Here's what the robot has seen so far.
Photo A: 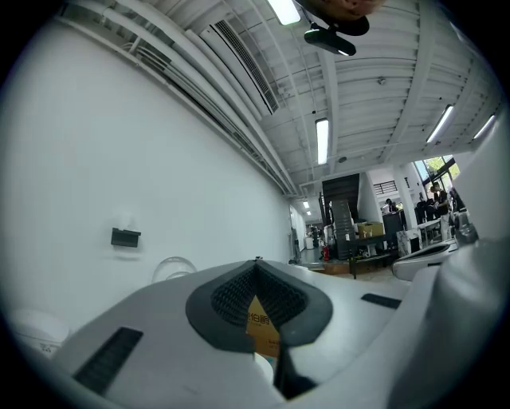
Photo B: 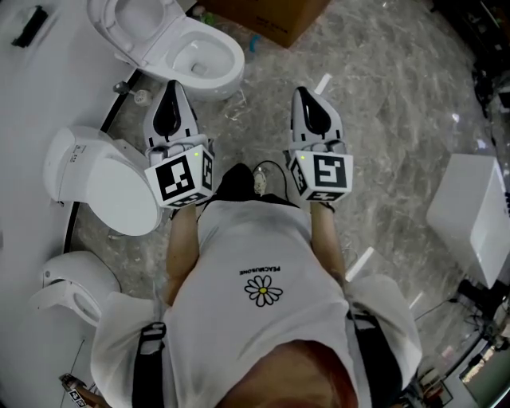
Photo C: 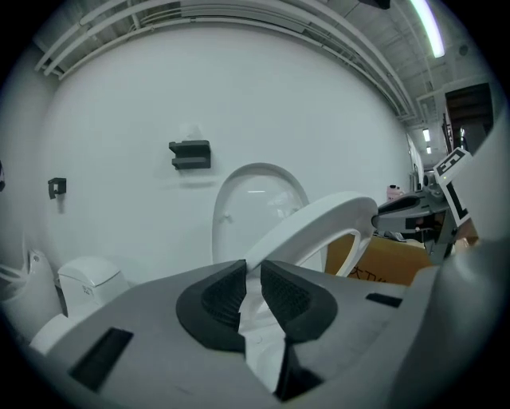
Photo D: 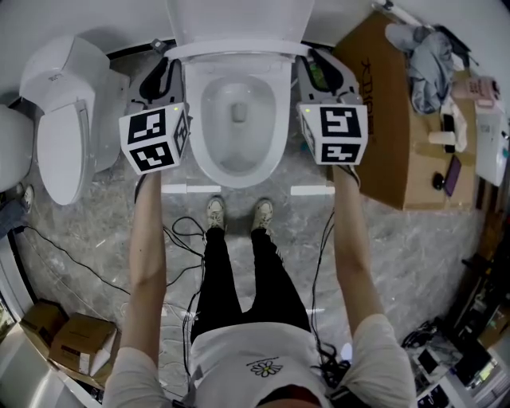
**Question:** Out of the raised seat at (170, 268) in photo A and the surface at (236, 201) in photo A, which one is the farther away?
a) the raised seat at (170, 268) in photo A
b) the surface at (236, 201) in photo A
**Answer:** b

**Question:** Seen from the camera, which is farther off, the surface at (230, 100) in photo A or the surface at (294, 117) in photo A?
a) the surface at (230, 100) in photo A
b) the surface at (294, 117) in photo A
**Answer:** b

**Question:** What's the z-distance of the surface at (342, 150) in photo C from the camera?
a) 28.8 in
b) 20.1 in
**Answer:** a

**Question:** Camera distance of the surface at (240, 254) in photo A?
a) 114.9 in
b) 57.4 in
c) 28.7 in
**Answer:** b

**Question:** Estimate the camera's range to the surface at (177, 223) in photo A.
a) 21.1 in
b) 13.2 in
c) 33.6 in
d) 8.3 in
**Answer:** c

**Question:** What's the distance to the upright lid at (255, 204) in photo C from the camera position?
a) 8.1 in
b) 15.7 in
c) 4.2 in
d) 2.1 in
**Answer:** b

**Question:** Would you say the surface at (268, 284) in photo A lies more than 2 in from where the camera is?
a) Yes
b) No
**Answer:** a

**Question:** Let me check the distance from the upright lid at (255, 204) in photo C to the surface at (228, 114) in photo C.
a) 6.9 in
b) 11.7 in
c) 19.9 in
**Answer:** c

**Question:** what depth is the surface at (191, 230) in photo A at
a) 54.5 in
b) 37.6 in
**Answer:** b

